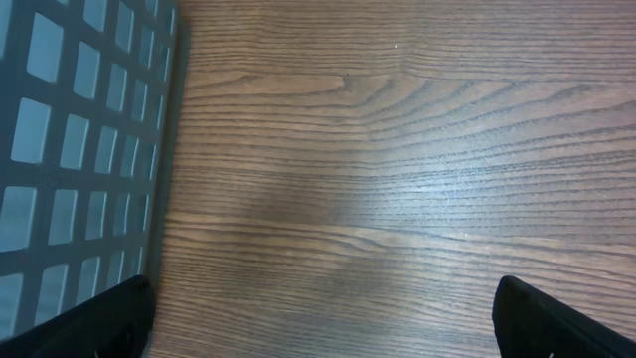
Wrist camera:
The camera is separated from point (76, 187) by 16 cm.
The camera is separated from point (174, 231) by 27 cm.
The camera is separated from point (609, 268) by 23 cm.
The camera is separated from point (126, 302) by 8 cm.
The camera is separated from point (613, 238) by 23 cm.
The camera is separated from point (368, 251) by 25 cm.
